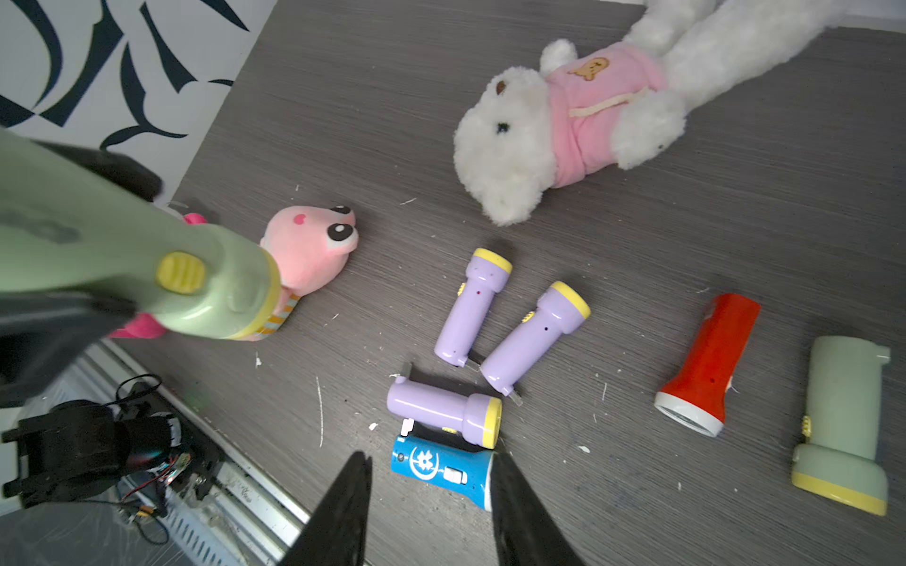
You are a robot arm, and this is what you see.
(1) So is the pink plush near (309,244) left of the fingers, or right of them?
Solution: left
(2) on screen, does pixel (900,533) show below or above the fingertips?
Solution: below
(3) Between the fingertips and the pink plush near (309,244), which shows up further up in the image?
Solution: the pink plush near (309,244)
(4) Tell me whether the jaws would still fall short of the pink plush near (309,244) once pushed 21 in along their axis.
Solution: nope
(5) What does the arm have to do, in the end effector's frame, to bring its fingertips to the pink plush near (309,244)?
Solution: left by 0.145 m, down by 0.033 m and forward by 0.275 m
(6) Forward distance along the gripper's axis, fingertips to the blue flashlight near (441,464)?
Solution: 0.143 m
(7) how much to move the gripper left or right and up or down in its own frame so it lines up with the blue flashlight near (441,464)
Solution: right by 0.003 m and down by 0.198 m
